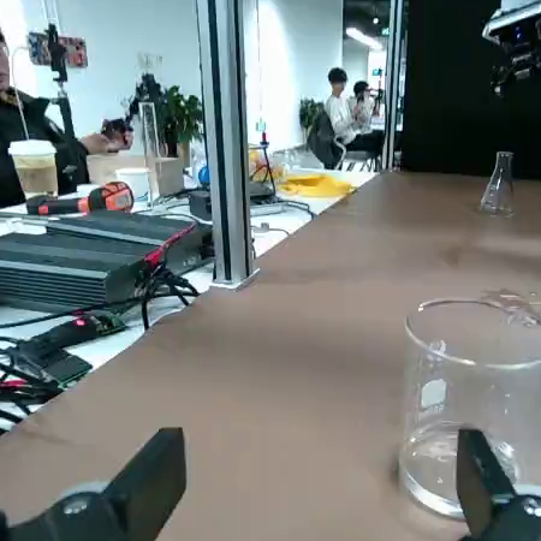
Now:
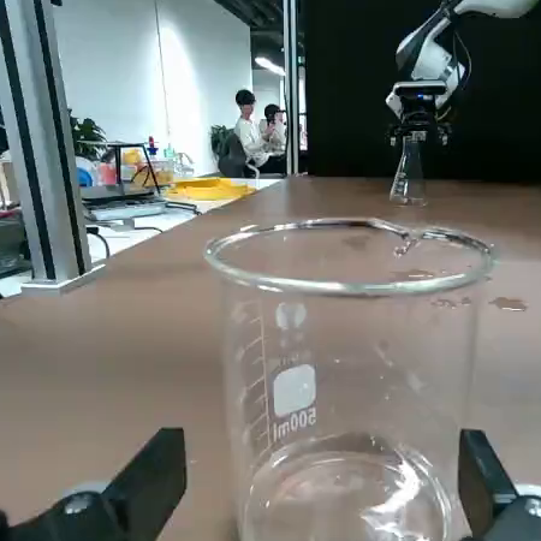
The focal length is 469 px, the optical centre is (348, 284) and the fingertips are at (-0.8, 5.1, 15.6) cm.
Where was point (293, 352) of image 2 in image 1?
[435, 371]
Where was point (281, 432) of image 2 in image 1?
[423, 416]
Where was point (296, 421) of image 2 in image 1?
[432, 410]
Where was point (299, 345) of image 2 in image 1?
[439, 368]
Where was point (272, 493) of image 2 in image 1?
[416, 449]
